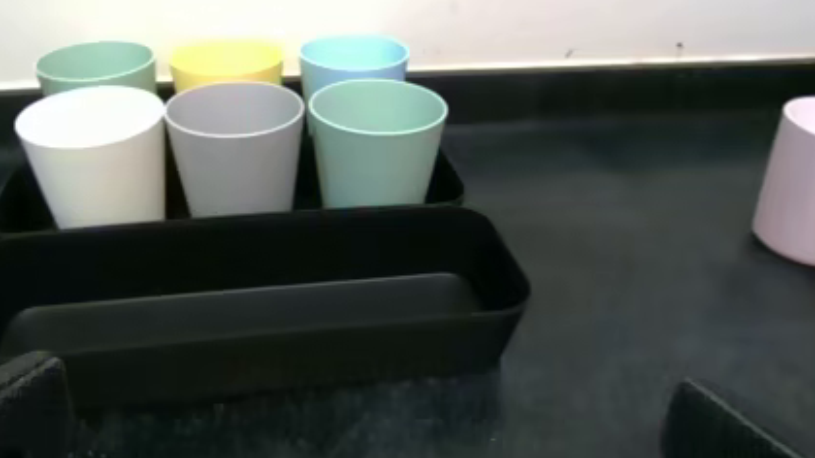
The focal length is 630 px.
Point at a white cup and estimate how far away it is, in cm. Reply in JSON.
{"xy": [117, 179], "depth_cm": 33.9}
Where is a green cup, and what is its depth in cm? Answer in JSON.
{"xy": [379, 115], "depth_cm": 41.4}
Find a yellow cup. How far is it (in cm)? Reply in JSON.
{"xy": [220, 61], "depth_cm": 47.3}
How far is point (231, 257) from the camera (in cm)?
34.8
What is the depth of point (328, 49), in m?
0.485
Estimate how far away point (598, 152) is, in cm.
53.7
